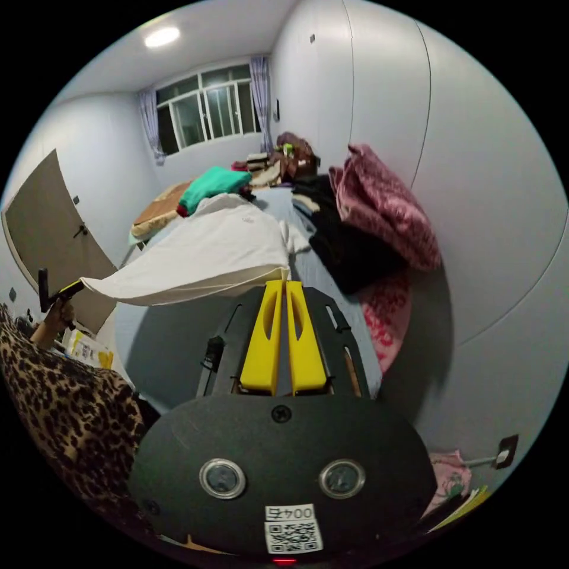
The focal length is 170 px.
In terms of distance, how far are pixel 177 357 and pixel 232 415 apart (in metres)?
0.501

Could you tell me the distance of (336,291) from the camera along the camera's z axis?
524 millimetres

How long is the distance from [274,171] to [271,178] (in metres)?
0.276

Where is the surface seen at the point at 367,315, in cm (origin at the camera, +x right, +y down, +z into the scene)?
(25.4, 8.1, 47.1)

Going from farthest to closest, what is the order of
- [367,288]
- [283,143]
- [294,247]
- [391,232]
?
1. [283,143]
2. [294,247]
3. [367,288]
4. [391,232]

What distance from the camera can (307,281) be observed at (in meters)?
0.551

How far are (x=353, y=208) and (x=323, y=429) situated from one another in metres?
0.399

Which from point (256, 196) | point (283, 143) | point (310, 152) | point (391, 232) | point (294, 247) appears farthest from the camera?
point (283, 143)

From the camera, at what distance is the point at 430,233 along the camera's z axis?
32.5 centimetres

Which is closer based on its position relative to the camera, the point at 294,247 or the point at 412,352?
the point at 412,352

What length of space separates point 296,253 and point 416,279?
0.517m

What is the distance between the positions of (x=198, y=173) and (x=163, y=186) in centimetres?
95.4

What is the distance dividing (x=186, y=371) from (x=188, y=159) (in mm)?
4188

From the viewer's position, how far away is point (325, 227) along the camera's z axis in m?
0.532

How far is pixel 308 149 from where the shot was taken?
1.298 m

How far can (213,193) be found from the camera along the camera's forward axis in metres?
0.686

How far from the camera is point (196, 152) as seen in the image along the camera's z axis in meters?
2.519

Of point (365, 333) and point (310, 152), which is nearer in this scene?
point (365, 333)

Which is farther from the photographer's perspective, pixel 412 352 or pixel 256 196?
pixel 256 196

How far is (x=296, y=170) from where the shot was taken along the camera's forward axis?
1328mm

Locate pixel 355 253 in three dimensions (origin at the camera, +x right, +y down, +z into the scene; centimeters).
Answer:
(20.6, -10.4, 45.5)

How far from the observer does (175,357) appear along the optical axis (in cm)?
40.7

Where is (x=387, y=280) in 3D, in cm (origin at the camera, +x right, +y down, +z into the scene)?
(38.4, -3.3, 55.0)
